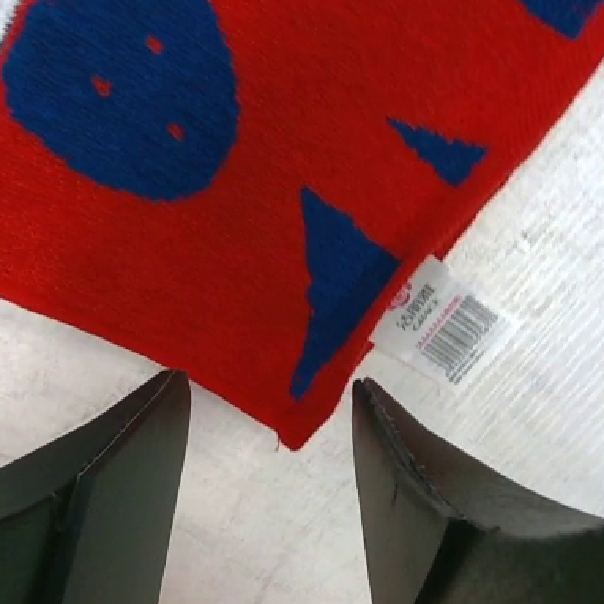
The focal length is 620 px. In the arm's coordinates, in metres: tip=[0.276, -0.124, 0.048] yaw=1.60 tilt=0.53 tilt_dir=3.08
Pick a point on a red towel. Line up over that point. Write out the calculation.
Red towel: pixel (223, 134)
Going straight down, the gripper lands at: (266, 341)
Gap right in the image ~ -0.010 m
Gap up in the image ~ 0.057 m
Image right, in the arm's axes = (cos(yaw), sin(yaw)) = (cos(1.60), sin(1.60)) = (-0.029, 1.000)
Image up, in the arm's axes = (-sin(yaw), cos(yaw)) = (-1.000, -0.029)
Move = gap right * image right + gap up * image up = -0.010 * (-0.029, 1.000) + 0.057 * (-1.000, -0.029) = (-0.057, -0.012) m
Target = tip + move = (0.276, -0.124) + (-0.057, -0.012) = (0.219, -0.136) m
Length of the move = sqrt((-0.057)**2 + (-0.012)**2) = 0.058 m
Lined up before moving (within 0.02 m)? 0.058 >= 0.02, so no
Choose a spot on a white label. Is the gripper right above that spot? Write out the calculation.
White label: pixel (440, 328)
Going straight down, the gripper lands at: (266, 341)
Gap right in the image ~ 0.052 m
Gap up in the image ~ 0.000 m
Image right, in the arm's axes = (cos(yaw), sin(yaw)) = (cos(1.60), sin(1.60)) = (-0.029, 1.000)
Image up, in the arm's axes = (-sin(yaw), cos(yaw)) = (-1.000, -0.029)
Move = gap right * image right + gap up * image up = 0.052 * (-0.029, 1.000) + 0.000 * (-1.000, -0.029) = (-0.002, 0.052) m
Target = tip + move = (0.276, -0.124) + (-0.002, 0.052) = (0.274, -0.072) m
Length of the move = sqrt((-0.002)**2 + 0.052**2) = 0.052 m
Lined up (within 0.02 m)? 0.052 >= 0.02, so no
